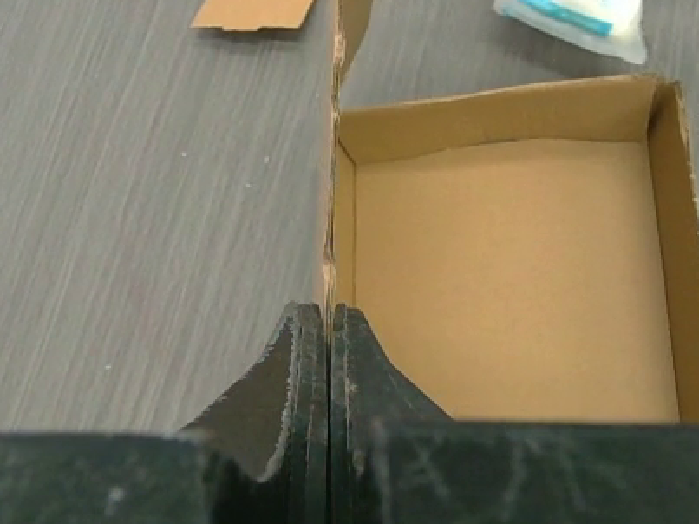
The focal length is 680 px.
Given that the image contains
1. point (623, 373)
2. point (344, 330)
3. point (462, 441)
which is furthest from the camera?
point (623, 373)

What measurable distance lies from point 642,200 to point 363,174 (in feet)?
0.551

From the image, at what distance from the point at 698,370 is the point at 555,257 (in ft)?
0.314

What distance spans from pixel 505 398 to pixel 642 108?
0.583ft

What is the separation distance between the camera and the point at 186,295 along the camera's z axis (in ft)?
1.486

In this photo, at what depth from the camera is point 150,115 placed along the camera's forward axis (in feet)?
1.621

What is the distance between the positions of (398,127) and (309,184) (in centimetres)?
7.6

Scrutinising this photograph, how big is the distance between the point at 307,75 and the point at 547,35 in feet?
0.529

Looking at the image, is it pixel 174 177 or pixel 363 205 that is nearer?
pixel 363 205

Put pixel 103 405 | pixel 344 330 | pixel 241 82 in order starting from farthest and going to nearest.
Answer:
1. pixel 241 82
2. pixel 103 405
3. pixel 344 330

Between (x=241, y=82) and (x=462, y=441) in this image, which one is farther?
(x=241, y=82)

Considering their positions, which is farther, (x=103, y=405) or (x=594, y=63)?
(x=103, y=405)

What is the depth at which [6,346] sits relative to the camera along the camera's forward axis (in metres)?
0.479

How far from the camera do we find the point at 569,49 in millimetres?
427

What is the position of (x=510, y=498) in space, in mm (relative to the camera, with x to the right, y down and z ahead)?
(8, 11, 33)

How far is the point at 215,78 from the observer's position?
487 millimetres

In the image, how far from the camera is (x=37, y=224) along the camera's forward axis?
0.496 metres

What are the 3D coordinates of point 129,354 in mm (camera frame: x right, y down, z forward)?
(-147, 62, 453)

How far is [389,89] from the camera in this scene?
451 mm

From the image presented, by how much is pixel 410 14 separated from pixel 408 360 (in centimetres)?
23.3

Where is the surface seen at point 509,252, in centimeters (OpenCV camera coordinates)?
(9.5, -0.6, 40.6)

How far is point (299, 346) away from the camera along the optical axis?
4.46 inches

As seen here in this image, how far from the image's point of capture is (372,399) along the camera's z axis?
9.0 cm
